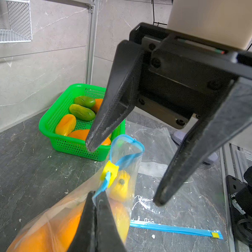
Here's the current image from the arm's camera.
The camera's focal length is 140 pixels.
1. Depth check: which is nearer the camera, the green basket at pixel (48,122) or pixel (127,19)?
The green basket at pixel (48,122).
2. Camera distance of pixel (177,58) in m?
Around 0.098m.
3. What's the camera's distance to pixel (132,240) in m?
Around 0.327m.
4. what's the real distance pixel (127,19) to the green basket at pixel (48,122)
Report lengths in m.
Around 0.571m.
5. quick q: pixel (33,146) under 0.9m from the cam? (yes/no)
Yes.
